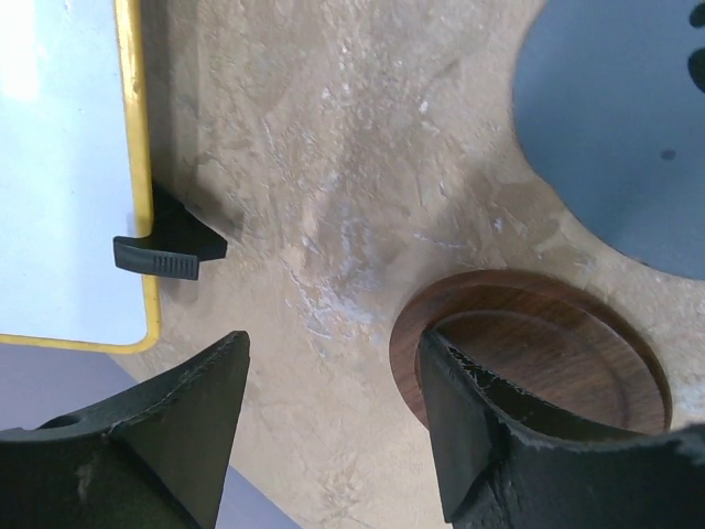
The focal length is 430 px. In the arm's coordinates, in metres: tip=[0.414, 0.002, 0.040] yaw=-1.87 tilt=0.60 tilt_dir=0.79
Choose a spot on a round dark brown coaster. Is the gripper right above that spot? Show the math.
Round dark brown coaster: pixel (551, 355)
Where the gripper would land: (369, 303)
Error right in the picture: about 0.065 m
Error up in the picture: about 0.012 m (as if seen from straight overhead; perspective puts the point's pixel below the landing spot)
Picture right, in the arm's axes = (cos(yaw), sin(yaw)) = (cos(-1.87), sin(-1.87)) = (-0.295, -0.956)
Picture up, in the arm's axes = (-sin(yaw), cos(yaw)) = (0.956, -0.295)
Move = error right * picture right + error up * picture up = 0.065 * (-0.295, -0.956) + 0.012 * (0.956, -0.295) = (-0.008, -0.066) m
Target = tip + move = (0.414, 0.002) + (-0.008, -0.066) = (0.406, -0.064) m
Distance to move = sqrt((-0.008)^2 + (-0.066)^2) = 0.066 m
Lined up (within 0.02 m)? 0.066 >= 0.02, so no
